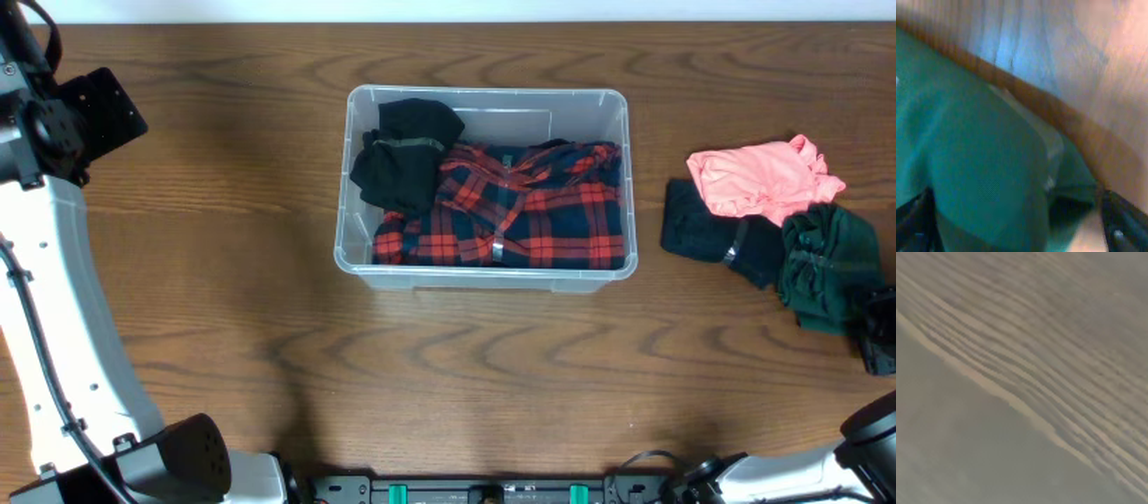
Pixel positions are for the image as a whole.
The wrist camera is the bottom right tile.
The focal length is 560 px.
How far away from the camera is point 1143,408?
0.43m

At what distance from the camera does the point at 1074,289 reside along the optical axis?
0.48 meters

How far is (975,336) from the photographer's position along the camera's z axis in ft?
1.60

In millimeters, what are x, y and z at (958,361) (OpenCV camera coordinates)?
(-52, -13, 484)

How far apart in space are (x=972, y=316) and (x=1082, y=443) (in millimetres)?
149

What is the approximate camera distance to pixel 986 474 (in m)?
0.45

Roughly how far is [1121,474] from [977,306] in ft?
0.63

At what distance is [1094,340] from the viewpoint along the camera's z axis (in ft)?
1.52

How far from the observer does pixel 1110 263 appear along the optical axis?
486 millimetres

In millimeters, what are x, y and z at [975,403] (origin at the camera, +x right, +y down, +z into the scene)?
(-37, 22, 467)

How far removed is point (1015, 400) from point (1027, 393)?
0.037 ft

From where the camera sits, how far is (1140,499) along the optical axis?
1.348 feet

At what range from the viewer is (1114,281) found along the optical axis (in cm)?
47.9

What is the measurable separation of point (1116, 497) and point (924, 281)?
0.26m
